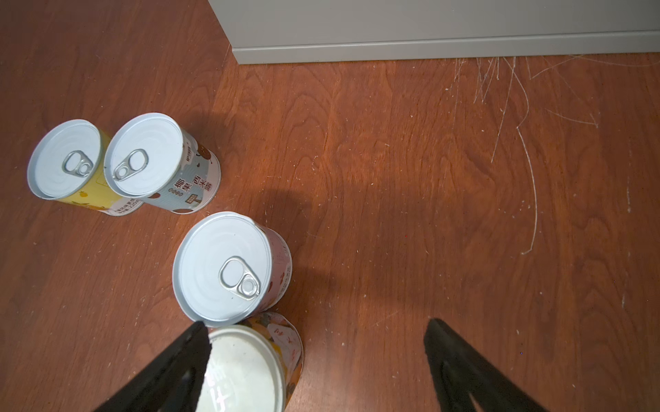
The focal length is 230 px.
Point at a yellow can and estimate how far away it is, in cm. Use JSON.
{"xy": [65, 168], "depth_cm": 21.0}
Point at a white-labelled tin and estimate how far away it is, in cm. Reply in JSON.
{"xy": [161, 169], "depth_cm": 19.4}
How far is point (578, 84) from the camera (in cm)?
22.6
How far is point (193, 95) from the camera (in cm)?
29.0
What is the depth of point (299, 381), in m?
0.19
